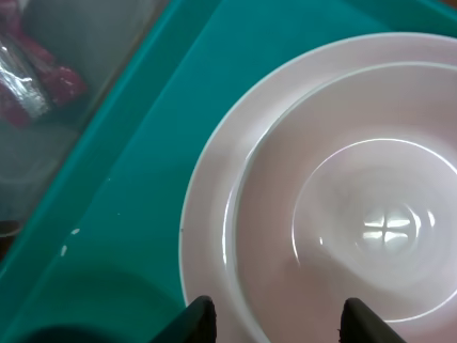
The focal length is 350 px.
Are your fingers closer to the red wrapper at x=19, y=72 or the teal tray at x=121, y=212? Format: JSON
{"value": "teal tray"}
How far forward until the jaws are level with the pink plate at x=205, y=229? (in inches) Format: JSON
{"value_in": 2.8}
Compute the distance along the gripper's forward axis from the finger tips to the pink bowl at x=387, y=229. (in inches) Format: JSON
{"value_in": 2.8}
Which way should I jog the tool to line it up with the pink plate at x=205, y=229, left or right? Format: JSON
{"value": "left"}
